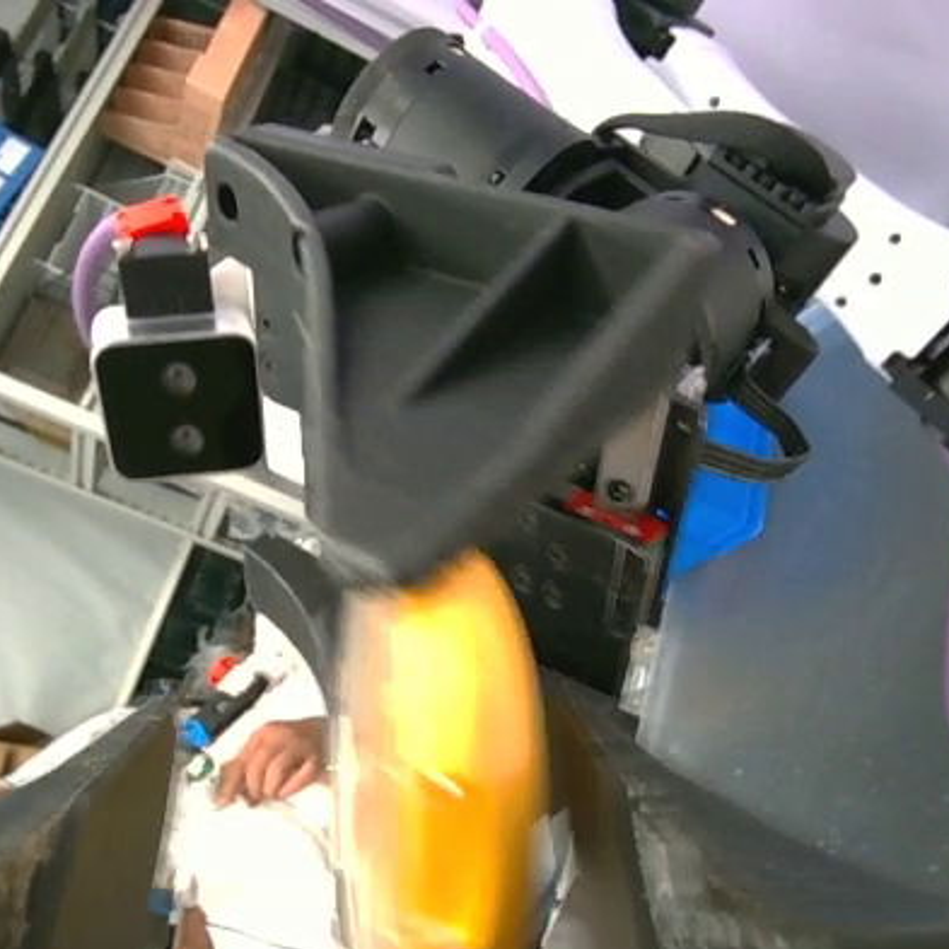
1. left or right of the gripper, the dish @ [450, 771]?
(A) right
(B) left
A
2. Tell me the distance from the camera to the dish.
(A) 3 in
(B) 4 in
B
